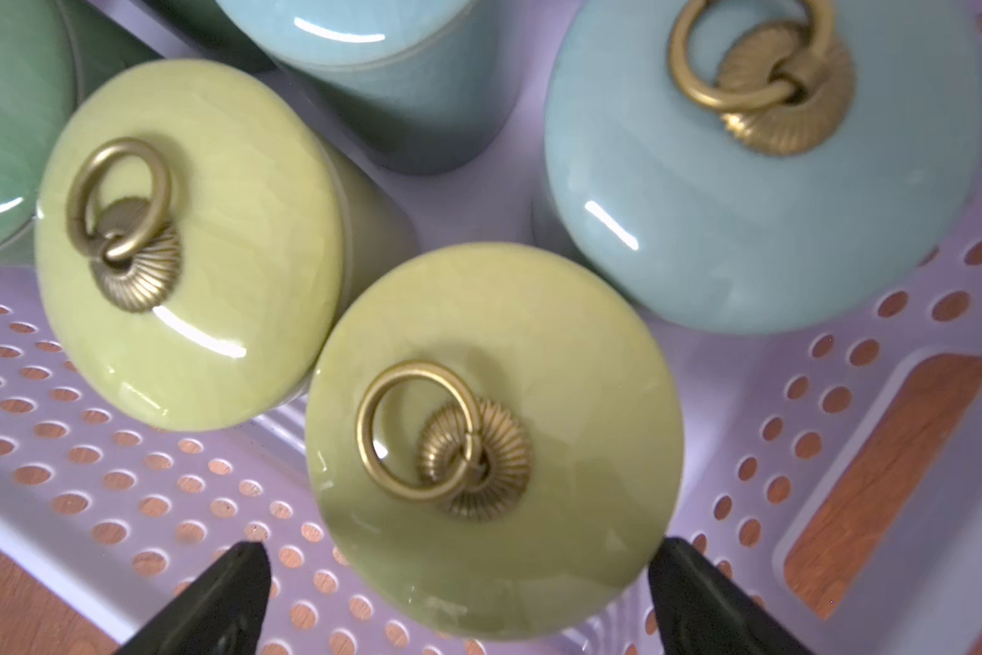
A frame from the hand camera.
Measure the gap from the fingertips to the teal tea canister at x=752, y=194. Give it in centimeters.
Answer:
9.1 cm.
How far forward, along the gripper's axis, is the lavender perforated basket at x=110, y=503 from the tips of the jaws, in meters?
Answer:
0.027 m.
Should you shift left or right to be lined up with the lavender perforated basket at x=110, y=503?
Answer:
Left.
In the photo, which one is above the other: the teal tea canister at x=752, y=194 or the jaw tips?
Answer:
The teal tea canister at x=752, y=194.
